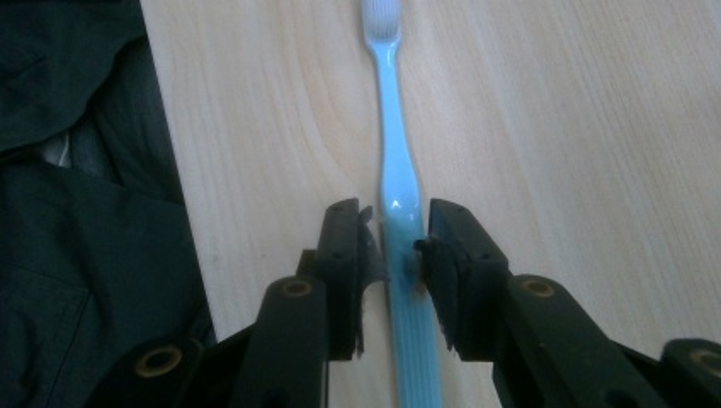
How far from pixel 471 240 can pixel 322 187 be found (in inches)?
2.33

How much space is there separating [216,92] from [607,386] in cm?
12.9

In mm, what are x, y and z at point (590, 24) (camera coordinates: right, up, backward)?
(80, 62, -127)

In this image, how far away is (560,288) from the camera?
0.068 meters

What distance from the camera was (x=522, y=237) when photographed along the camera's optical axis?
0.395 ft

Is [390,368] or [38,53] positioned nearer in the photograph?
[390,368]

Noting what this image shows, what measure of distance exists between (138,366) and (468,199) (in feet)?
0.326

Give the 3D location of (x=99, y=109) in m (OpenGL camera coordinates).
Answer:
(-0.166, 0.060, -0.234)

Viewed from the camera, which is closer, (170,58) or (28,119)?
(170,58)

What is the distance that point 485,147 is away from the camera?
0.405 ft

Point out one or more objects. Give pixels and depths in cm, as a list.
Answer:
- table [579, 126]: 12.4 cm
- toothbrush [397, 153]: 12.2 cm

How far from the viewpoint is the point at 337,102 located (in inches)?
4.95

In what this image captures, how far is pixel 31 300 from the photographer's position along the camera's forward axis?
195mm

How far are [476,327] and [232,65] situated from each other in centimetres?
11.3

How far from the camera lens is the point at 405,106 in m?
0.125

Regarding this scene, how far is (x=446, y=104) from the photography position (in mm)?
125

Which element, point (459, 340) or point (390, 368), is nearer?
point (459, 340)

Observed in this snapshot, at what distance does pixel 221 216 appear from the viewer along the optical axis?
122mm
